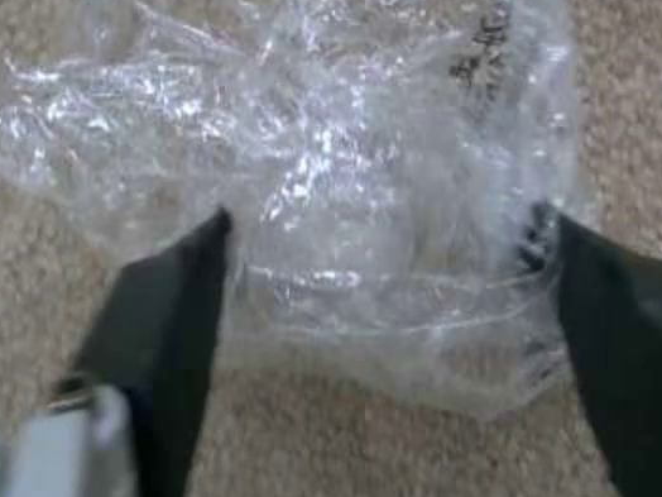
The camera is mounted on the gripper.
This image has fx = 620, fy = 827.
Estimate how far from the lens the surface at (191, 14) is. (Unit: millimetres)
The surface at (191, 14) sits about 149 millimetres away.

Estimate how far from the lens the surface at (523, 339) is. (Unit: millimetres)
134 millimetres, roughly.

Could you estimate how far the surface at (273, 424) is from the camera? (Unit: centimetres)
16.3 centimetres, roughly.

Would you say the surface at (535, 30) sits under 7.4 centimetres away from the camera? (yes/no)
no

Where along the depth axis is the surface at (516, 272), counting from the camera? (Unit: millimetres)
Depth: 132 millimetres.

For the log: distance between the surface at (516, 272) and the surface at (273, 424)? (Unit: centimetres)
About 7.0 centimetres, straight-line.

